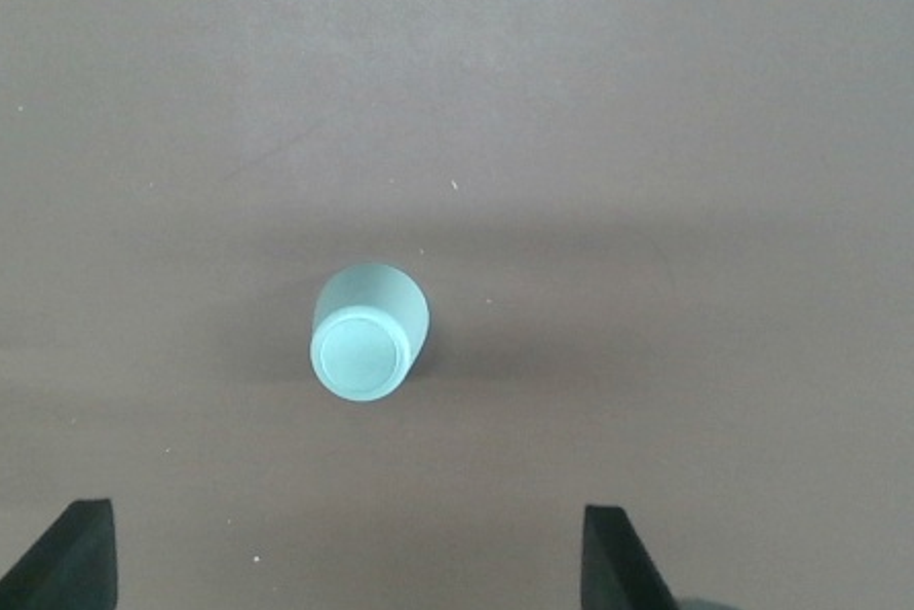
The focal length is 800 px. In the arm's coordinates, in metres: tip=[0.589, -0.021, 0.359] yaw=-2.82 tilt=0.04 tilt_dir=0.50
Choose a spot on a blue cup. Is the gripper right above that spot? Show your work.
Blue cup: at (370, 313)
Going straight down, the gripper lands at: (411, 257)
Gap right in the picture ≈ -0.020 m
Gap up in the picture ≈ -0.018 m
Picture right, in the arm's axes = (cos(yaw), sin(yaw)) = (cos(-2.82), sin(-2.82)) = (-0.949, -0.316)
Picture up, in the arm's axes = (-sin(yaw), cos(yaw)) = (0.316, -0.949)
Move = gap right × picture right + gap up × picture up = -0.020 × (-0.949, -0.316) + (-0.018) × (0.316, -0.949) = (0.013, 0.023) m
Target = tip + move = (0.589, -0.021) + (0.013, 0.023) = (0.602, 0.002) m
Length of the move = √(0.013² + 0.023²) = 0.026 m
Lined up (within 0.02 m)? 0.026 ≥ 0.02, so no
